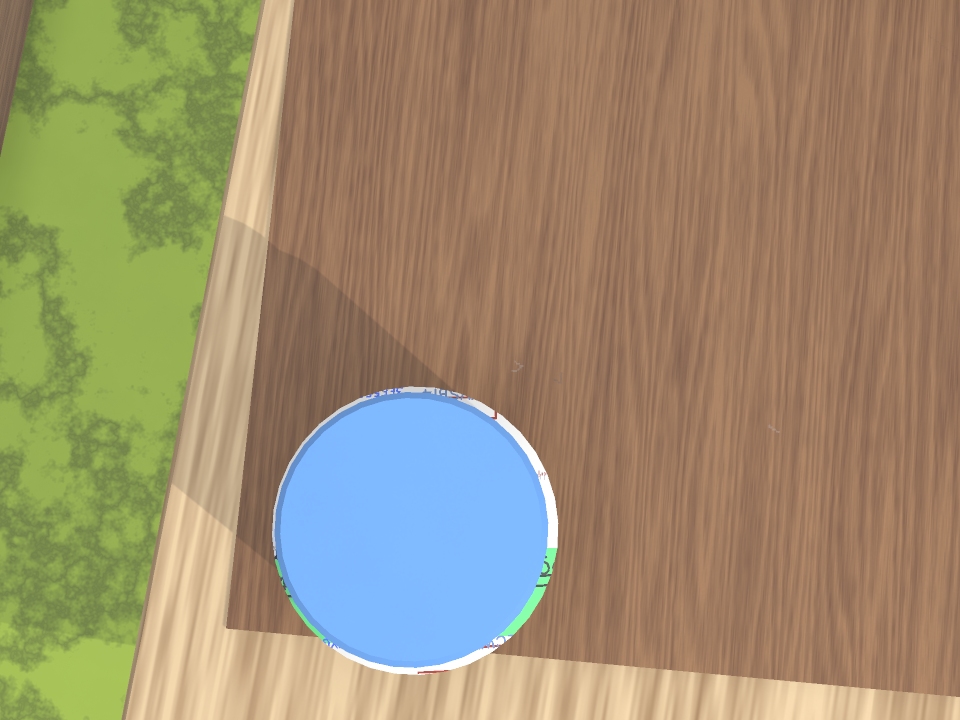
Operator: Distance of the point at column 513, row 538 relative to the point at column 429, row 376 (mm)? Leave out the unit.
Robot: 117
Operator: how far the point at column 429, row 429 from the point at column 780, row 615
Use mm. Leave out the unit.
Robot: 164
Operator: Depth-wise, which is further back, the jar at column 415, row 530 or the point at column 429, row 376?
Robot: point at column 429, row 376
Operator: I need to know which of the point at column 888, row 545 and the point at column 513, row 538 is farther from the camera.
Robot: point at column 888, row 545
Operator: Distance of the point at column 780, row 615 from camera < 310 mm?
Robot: nope
